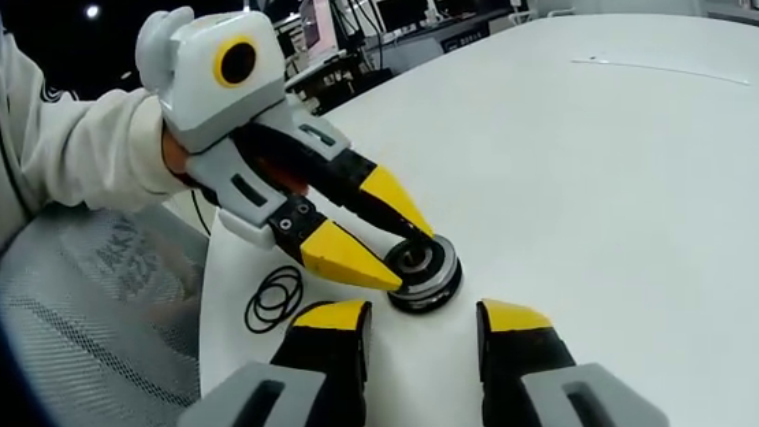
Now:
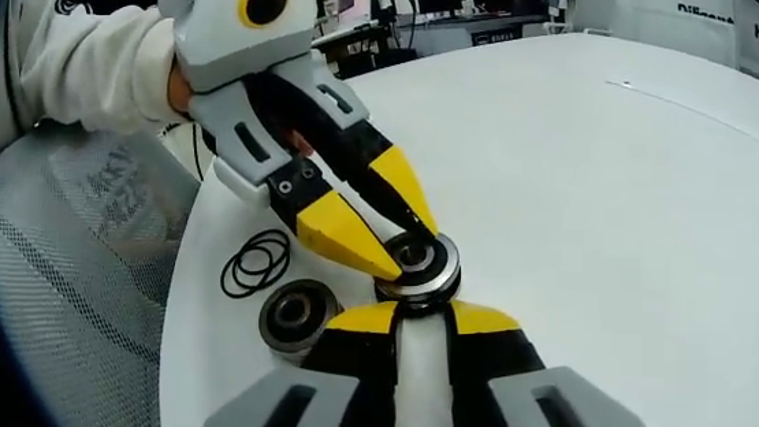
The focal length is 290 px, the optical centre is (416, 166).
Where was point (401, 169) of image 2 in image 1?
[389, 184]
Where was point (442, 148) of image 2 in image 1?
[425, 160]
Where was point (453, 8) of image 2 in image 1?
[418, 20]
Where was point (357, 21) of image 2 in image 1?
[326, 54]
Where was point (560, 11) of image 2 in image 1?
[521, 0]
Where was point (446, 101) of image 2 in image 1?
[423, 115]
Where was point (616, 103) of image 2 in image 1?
[584, 79]
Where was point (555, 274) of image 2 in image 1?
[545, 252]
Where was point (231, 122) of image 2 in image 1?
[227, 175]
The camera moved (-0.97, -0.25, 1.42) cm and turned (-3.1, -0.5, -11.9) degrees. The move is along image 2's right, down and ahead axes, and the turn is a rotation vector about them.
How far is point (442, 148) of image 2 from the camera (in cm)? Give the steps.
Same point in image 1: (425, 160)
Lens distortion: small
Without the rotation = (425, 160) rotated by (3.1, 0.5, 11.9) degrees = (430, 147)
Shift in x = 430 - 442 = -12 px
Pixels from centre = 430 - 416 = 14 px
Depth = (focal length * move right - pixels from centre * move ahead) / shift = (290 * (-0.97) - 14 * 1.42) / (-12) = (-281.3 - 19.88) / (-12) = -301.18 / (-12) = 25.1 cm
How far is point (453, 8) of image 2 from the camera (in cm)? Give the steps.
Same point in image 1: (418, 20)
Lens distortion: too large to triangulate
Depth: about 250.6 cm
